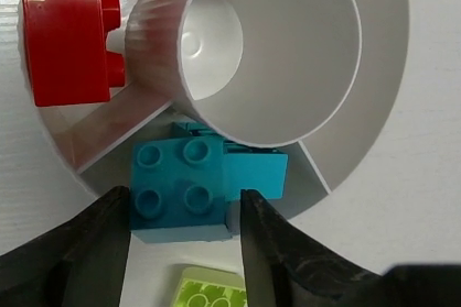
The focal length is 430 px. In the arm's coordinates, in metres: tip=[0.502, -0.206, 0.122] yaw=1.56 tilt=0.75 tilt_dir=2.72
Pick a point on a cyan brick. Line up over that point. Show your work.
Cyan brick: at (186, 187)
Where the gripper would land: (184, 197)
Offset right in the picture ≈ -0.001 m
Offset up in the picture ≈ 0.005 m
Picture right, in the arm's axes = (cos(yaw), sin(yaw)) = (cos(1.56), sin(1.56)) = (0.011, 1.000)
Picture up, in the arm's axes = (-sin(yaw), cos(yaw)) = (-1.000, 0.011)
Move = offset right * picture right + offset up * picture up = -0.001 * (0.011, 1.000) + 0.005 * (-1.000, 0.011) = (-0.005, -0.001) m
Goal = tip + move = (0.502, -0.206) + (-0.005, -0.001) = (0.497, -0.207) m
Length of the move = sqrt((-0.005)^2 + (-0.001)^2) = 0.005 m
Already lined up (within 0.02 m)? 0.005 < 0.02, so yes
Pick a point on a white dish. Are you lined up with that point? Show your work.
White dish: at (375, 46)
Where the gripper would land: (184, 197)
Offset right in the picture ≈ 0.090 m
Offset up in the picture ≈ 0.051 m
Picture right, in the arm's axes = (cos(yaw), sin(yaw)) = (cos(1.56), sin(1.56)) = (0.011, 1.000)
Picture up, in the arm's axes = (-sin(yaw), cos(yaw)) = (-1.000, 0.011)
Move = offset right * picture right + offset up * picture up = 0.090 * (0.011, 1.000) + 0.051 * (-1.000, 0.011) = (-0.050, 0.091) m
Goal = tip + move = (0.502, -0.206) + (-0.050, 0.091) = (0.452, -0.115) m
Length of the move = sqrt((-0.050)^2 + 0.091^2) = 0.104 m
Lined up (within 0.02 m)? 0.104 >= 0.02, so no
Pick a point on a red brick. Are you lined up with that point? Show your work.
Red brick: at (71, 37)
Where the gripper would land: (184, 197)
Offset right in the picture ≈ -0.035 m
Offset up in the picture ≈ 0.053 m
Picture right, in the arm's axes = (cos(yaw), sin(yaw)) = (cos(1.56), sin(1.56)) = (0.011, 1.000)
Picture up, in the arm's axes = (-sin(yaw), cos(yaw)) = (-1.000, 0.011)
Move = offset right * picture right + offset up * picture up = -0.035 * (0.011, 1.000) + 0.053 * (-1.000, 0.011) = (-0.053, -0.034) m
Goal = tip + move = (0.502, -0.206) + (-0.053, -0.034) = (0.449, -0.240) m
Length of the move = sqrt((-0.053)^2 + (-0.034)^2) = 0.063 m
Lined up (within 0.02 m)? 0.063 >= 0.02, so no
